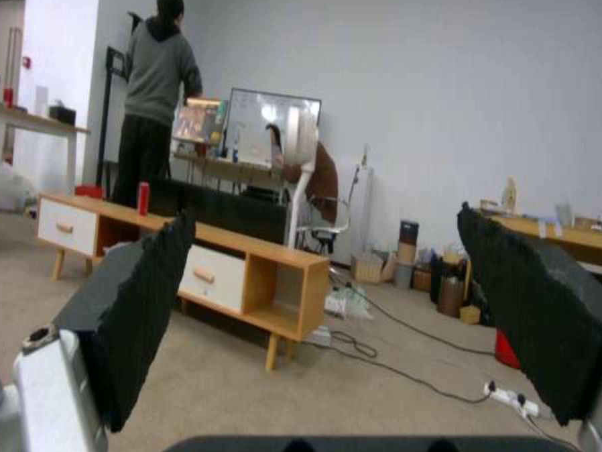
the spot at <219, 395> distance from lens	1.20 metres.
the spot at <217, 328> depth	1.71 metres.
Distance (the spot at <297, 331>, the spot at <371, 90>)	3.37 metres.
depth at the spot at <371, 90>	4.18 metres.
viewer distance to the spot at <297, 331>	1.39 metres.
